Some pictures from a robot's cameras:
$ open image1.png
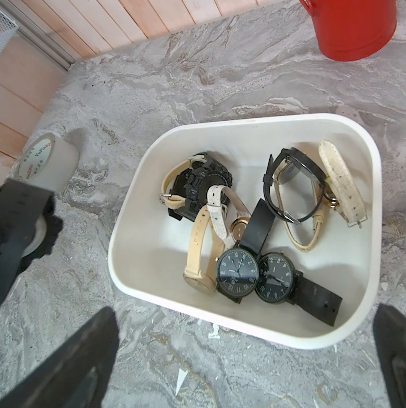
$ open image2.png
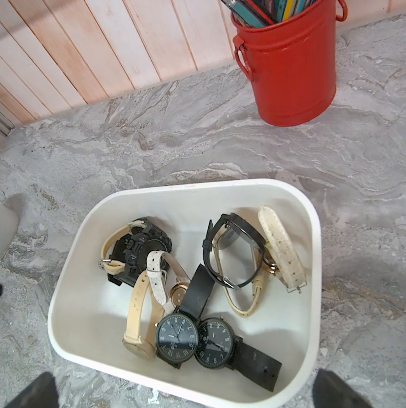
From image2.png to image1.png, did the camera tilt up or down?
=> down
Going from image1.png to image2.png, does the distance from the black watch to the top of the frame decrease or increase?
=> increase
